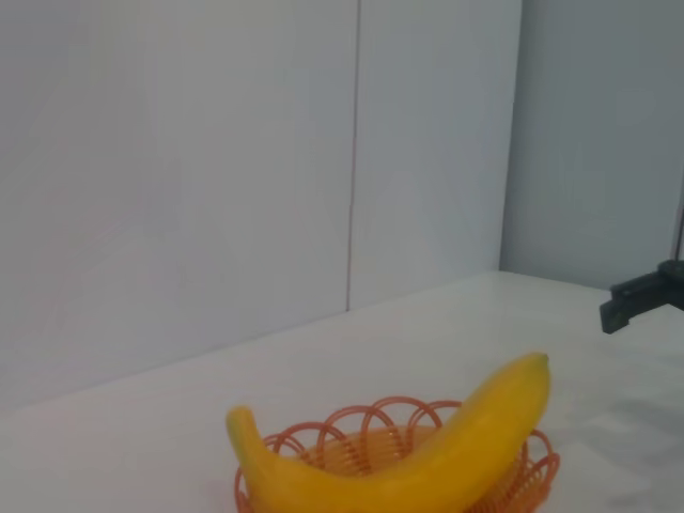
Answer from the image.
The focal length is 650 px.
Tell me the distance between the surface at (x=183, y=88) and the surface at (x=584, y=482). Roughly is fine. Around 419 mm, point to point.
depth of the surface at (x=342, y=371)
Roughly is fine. Estimated at 582 mm.
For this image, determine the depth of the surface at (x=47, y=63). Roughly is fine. It's roughly 458 mm from the lens.
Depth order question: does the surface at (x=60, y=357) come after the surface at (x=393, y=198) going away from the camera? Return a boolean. false
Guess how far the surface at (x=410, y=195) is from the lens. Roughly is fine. It's 805 mm away.
